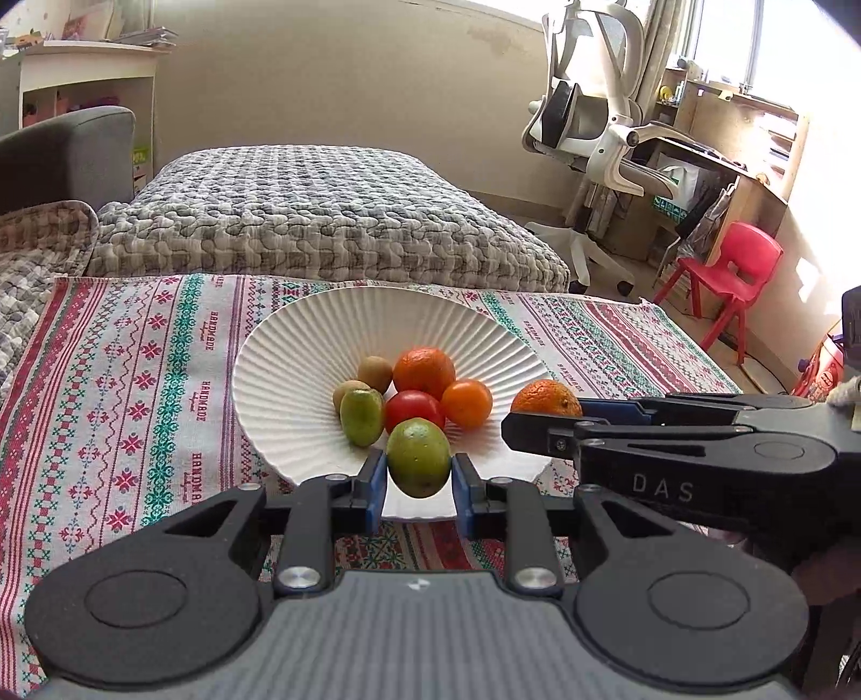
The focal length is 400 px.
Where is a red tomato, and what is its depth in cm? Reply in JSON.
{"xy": [408, 404], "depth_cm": 23.7}
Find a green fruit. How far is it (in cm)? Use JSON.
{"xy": [417, 450], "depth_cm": 15.0}
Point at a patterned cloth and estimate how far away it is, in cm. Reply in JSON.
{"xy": [312, 212], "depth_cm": 40.1}
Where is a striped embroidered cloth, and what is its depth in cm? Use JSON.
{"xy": [121, 431], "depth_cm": 20.8}
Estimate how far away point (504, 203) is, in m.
2.015
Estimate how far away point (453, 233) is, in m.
0.451
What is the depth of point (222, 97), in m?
1.303
